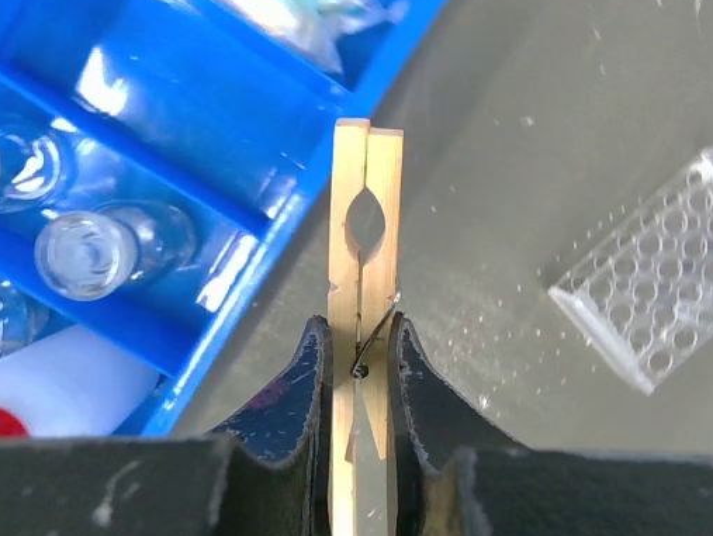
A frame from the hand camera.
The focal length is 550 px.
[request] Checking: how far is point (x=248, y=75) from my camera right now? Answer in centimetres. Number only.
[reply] 31.6
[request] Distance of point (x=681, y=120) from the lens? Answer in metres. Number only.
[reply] 0.327
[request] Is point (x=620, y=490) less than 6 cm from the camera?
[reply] Yep.
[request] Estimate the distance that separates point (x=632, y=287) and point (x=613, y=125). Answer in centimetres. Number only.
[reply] 10.0
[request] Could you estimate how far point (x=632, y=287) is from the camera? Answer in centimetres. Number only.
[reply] 30.8
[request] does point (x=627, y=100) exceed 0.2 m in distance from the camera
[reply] Yep.
